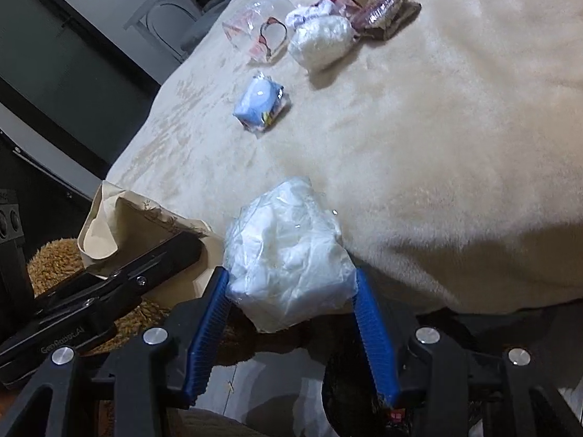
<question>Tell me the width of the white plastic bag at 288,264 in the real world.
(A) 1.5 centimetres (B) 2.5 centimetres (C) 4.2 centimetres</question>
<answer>(C) 4.2 centimetres</answer>
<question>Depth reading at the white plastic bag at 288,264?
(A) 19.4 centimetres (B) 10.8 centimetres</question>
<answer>(B) 10.8 centimetres</answer>
